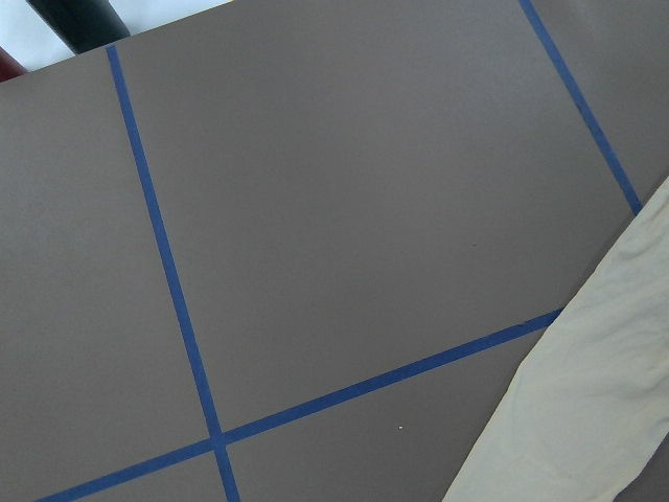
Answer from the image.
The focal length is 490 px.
### depth of the spot at (x=12, y=429)
(Unit: metres) Roughly is fine. Answer in JSON.
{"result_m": 0.41}

### Need depth of the spot at (x=121, y=155) from the camera. (Unit: metres) Roughly is fine. Answer in JSON.
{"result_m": 0.46}

### Camera-to-spot at (x=163, y=456) range, in metres? Roughly is fine. Answer in JSON.
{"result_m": 0.40}

